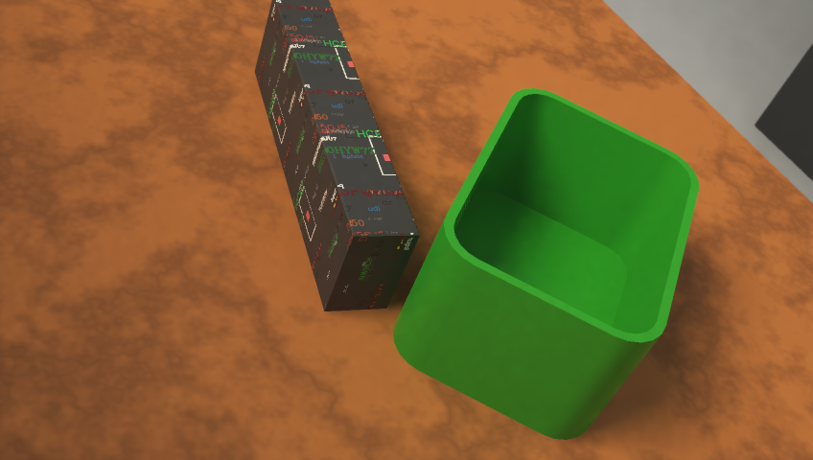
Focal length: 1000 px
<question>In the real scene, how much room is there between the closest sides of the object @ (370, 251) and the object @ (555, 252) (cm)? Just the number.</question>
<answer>0.7</answer>
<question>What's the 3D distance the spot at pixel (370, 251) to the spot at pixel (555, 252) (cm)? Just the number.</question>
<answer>14.1</answer>
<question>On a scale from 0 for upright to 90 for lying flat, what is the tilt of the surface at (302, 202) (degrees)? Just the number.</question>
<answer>0</answer>
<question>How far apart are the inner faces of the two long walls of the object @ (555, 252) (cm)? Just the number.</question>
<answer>9.8</answer>
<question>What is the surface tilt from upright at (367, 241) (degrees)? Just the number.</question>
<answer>0</answer>
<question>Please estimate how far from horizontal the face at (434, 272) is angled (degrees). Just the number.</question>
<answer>90</answer>
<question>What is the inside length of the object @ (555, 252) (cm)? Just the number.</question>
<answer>13.9</answer>
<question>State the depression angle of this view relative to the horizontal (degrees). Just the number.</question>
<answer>43</answer>
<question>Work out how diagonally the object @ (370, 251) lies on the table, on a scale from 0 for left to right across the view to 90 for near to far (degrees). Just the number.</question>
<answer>73</answer>
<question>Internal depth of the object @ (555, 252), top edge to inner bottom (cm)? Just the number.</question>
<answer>7.4</answer>
